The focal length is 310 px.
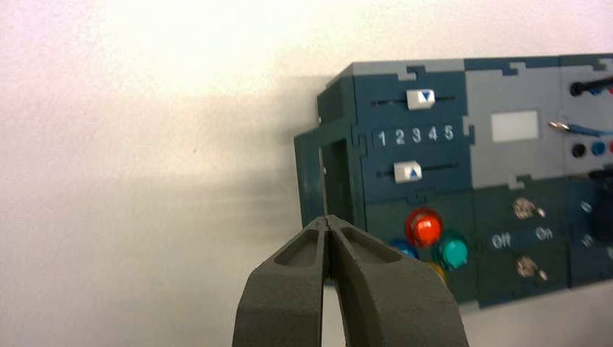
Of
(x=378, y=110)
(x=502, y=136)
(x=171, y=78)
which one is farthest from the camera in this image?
(x=171, y=78)

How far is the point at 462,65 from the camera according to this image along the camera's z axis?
0.264m

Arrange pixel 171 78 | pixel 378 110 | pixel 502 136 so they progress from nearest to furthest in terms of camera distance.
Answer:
1. pixel 378 110
2. pixel 502 136
3. pixel 171 78

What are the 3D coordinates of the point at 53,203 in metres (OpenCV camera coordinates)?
(-0.229, 0.026, 0.282)

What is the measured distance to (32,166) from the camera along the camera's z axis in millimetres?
278

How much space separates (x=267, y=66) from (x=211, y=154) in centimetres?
10.6

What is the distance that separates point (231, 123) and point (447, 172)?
0.672ft

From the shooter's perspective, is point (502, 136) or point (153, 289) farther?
point (153, 289)

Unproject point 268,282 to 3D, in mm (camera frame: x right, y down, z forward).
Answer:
(-9, 27, 79)

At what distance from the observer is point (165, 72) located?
30.0 cm

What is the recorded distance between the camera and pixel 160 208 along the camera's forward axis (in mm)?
300

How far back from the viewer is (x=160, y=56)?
29.9cm

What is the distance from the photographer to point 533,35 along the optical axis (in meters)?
0.374

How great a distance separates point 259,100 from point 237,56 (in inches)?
1.93

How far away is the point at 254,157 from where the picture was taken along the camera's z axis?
317mm

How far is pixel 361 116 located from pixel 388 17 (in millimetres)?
164

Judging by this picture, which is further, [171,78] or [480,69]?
[171,78]

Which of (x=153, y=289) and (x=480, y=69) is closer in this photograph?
(x=480, y=69)

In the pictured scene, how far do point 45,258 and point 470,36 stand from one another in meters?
0.494

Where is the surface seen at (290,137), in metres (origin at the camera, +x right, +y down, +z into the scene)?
(-0.015, -0.038, 0.324)

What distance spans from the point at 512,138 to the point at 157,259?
1.136 ft

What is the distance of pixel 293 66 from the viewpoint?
32.3 cm

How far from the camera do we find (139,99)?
295mm
